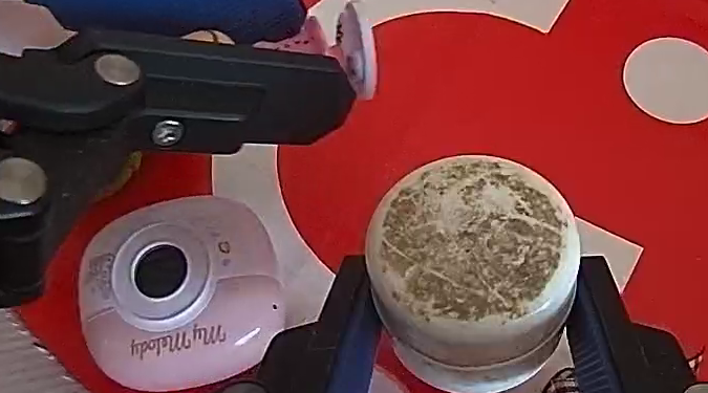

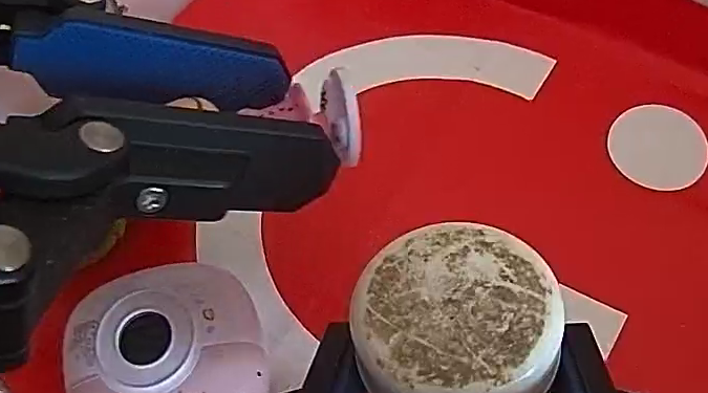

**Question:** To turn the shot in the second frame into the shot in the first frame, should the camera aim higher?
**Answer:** no

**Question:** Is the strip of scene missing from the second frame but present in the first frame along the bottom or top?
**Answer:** bottom

